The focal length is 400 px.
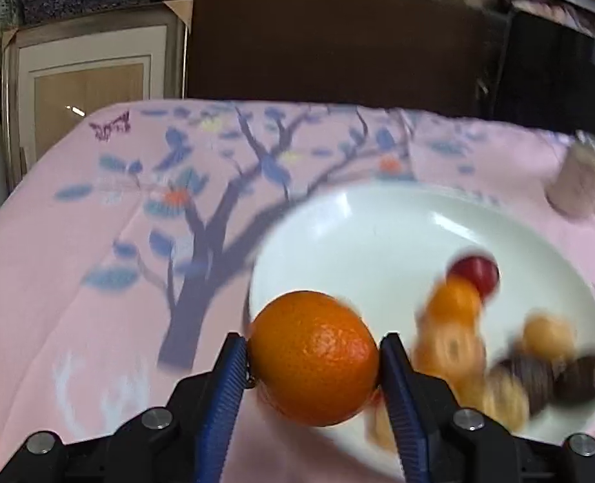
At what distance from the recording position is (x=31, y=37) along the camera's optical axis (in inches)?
35.30

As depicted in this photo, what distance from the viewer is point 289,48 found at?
38.49 inches

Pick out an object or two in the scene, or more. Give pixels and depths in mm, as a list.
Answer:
- orange (314, 365): 102 mm

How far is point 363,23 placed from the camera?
36.92 inches

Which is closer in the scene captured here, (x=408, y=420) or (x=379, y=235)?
(x=408, y=420)

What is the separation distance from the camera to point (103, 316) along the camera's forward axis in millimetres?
245

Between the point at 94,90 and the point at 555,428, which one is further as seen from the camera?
the point at 94,90

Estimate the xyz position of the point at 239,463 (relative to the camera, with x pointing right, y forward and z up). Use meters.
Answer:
(-0.031, 0.183, -0.116)

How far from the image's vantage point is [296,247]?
28.1 cm

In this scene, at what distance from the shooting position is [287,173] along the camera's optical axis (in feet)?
1.312

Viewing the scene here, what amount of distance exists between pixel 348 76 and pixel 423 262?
856 millimetres

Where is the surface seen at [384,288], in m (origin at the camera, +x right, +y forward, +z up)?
(0.063, 0.281, -0.034)

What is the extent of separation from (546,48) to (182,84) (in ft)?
3.278

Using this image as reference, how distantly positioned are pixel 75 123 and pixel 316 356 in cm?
120.0

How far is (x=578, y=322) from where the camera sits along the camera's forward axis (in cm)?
23.8

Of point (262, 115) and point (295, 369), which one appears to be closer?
point (295, 369)

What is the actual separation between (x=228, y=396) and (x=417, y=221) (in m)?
0.273

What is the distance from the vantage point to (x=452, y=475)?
0.195 ft
